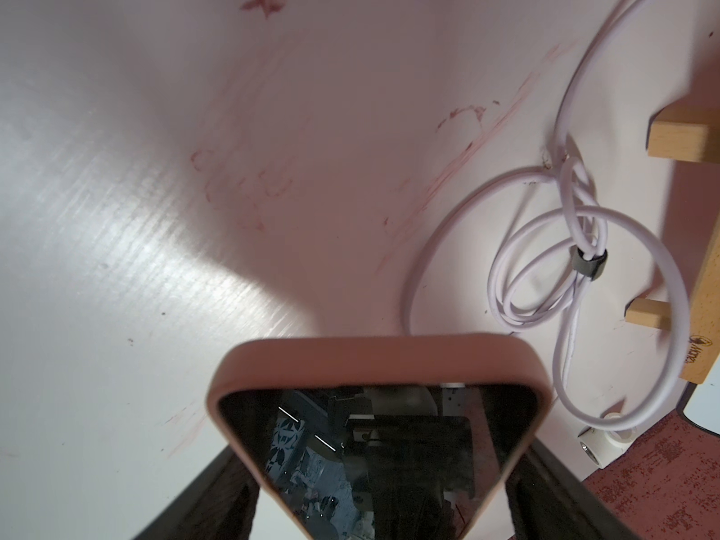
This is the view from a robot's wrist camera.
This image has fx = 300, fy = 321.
depth from camera for the surface at x=503, y=49
Measure in metres.
Depth: 0.103 m.

depth from camera for the surface at x=281, y=118
Measure in metres.
Depth: 0.094 m.

depth from camera for the surface at x=351, y=177
Measure in metres.
Depth: 0.110 m.

depth from camera for the surface at x=277, y=96
Measure in metres.
Depth: 0.091 m.

depth from camera for the surface at x=221, y=215
Measure in metres.
Depth: 0.104 m.

depth from camera for the surface at x=59, y=458
Measure in metres.
Depth: 0.136 m.

Please compute the straight-line distance between the surface at x=37, y=254 and the surface at x=503, y=49. Measure in metres.
I get 0.159 m.

